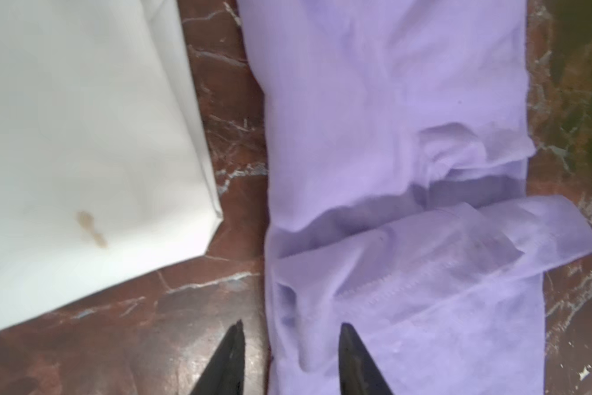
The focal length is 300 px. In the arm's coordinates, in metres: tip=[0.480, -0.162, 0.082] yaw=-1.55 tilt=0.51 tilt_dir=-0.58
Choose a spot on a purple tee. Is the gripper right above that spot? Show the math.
Purple tee: at (413, 244)
Where the gripper would land: (249, 267)
Offset right in the picture ≈ 0.070 m
Offset up in the picture ≈ 0.017 m
Picture right, in the arm's axes = (cos(yaw), sin(yaw)) = (cos(-1.55), sin(-1.55)) = (0.021, -1.000)
Picture up, in the arm's axes = (-sin(yaw), cos(yaw)) = (1.000, 0.021)
Move = offset right · picture right + offset up · picture up = 0.070 · (0.021, -1.000) + 0.017 · (1.000, 0.021) = (0.018, -0.070) m
New position = tip + move = (0.480, -0.162) + (0.018, -0.070) = (0.498, -0.232) m
Length of the move = √(0.018² + (-0.070)²) = 0.072 m
Lined up (within 0.02 m)? 0.072 ≥ 0.02, so no
